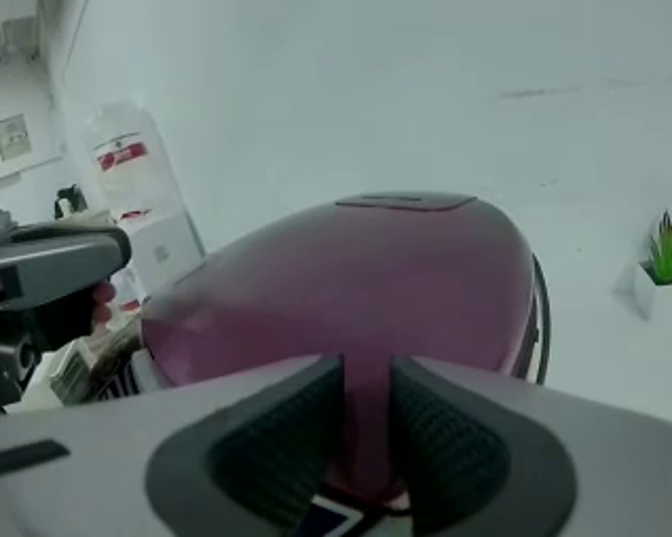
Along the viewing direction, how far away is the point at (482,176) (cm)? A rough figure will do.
45 centimeters
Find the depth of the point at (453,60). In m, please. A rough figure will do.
0.38 meters
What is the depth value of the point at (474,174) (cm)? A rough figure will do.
46 centimeters
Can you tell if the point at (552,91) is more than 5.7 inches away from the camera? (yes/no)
yes
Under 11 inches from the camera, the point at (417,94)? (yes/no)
no
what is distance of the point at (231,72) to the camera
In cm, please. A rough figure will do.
70 centimeters
